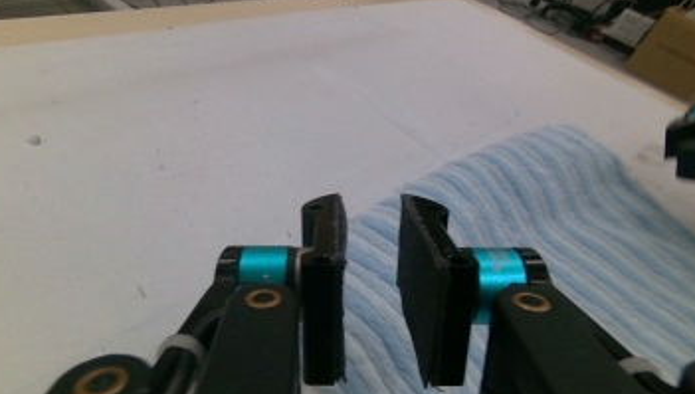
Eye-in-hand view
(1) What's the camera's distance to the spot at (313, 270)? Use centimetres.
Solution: 7.6cm or so.
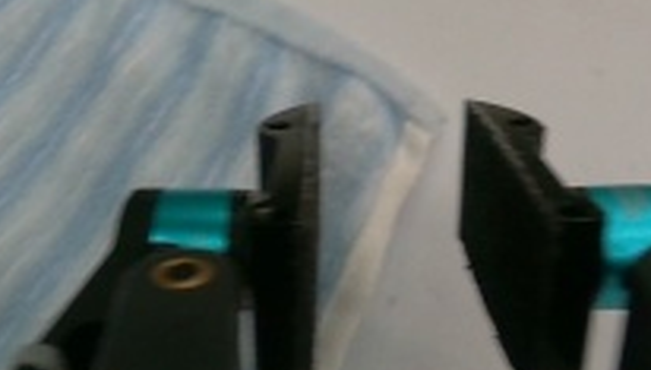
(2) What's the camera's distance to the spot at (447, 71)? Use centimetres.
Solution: 17.3cm or so.
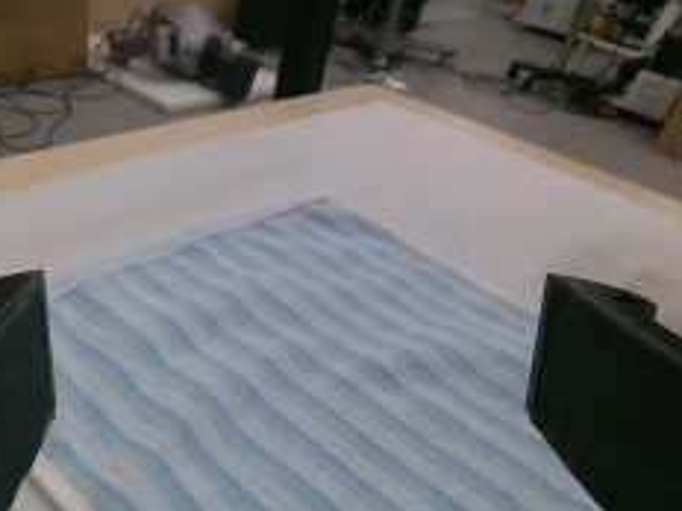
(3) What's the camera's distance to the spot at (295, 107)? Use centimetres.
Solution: 61.0cm or so.
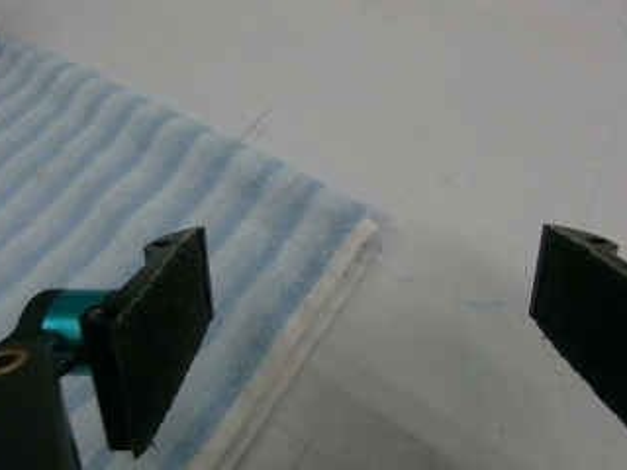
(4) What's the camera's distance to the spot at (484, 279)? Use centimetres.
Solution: 13.8cm or so.
